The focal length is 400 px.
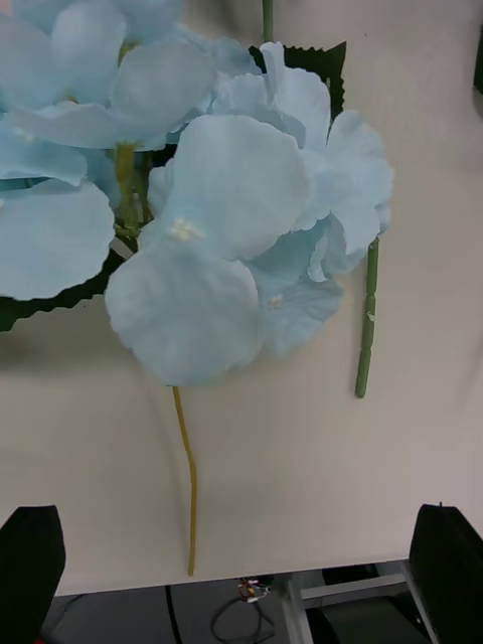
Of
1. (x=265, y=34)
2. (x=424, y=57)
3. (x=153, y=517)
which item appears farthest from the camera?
(x=153, y=517)

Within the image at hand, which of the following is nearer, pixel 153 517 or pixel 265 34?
pixel 265 34

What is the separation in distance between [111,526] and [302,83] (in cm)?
23.7

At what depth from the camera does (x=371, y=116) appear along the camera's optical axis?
196mm

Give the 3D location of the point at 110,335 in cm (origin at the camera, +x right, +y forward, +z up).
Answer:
(-6.3, 19.4, -0.7)

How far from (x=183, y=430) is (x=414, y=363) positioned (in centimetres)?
14.7

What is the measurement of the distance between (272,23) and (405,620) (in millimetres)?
632

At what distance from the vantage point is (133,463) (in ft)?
0.709

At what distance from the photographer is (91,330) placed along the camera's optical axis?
19.1 cm

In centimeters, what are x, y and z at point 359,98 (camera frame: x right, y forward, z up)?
(5.9, 19.2, 11.0)

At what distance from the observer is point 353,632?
47.9 cm

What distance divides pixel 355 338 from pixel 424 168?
100 mm

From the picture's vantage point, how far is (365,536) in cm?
27.9

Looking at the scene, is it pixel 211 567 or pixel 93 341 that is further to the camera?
pixel 211 567

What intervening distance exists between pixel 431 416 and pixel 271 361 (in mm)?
125

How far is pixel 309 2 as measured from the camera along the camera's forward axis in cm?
17.5

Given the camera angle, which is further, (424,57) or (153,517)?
(153,517)

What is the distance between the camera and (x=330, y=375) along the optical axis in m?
0.233

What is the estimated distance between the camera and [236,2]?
167 mm

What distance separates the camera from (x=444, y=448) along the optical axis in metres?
0.274

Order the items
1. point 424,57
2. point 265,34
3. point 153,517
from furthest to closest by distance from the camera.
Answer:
point 153,517 > point 424,57 > point 265,34

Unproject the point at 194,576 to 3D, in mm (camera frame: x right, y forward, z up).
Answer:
(-28, 249, -162)

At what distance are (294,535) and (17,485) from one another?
17.3 cm
